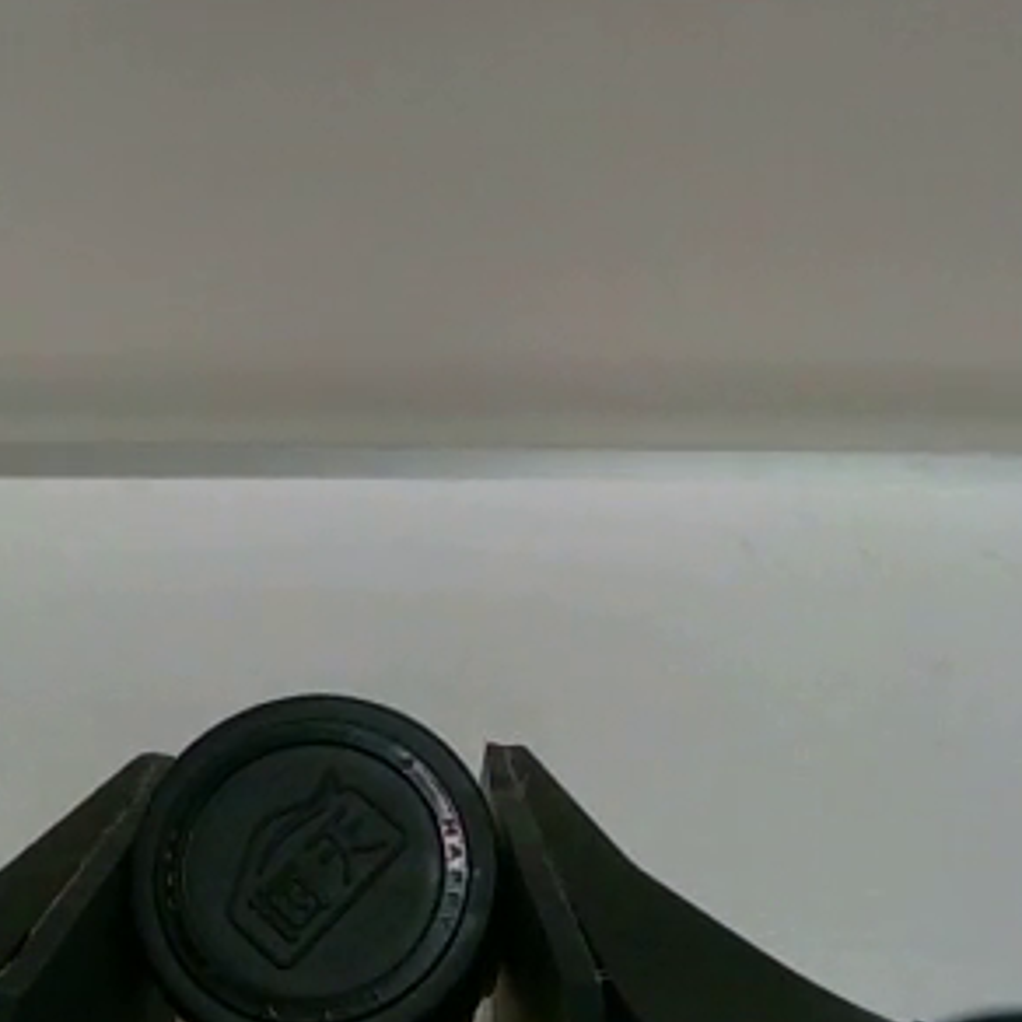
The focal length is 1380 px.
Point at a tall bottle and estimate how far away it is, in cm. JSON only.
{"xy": [316, 855], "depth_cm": 11.7}
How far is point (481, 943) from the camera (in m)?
0.114
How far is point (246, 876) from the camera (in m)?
0.116
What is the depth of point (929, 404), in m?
0.555
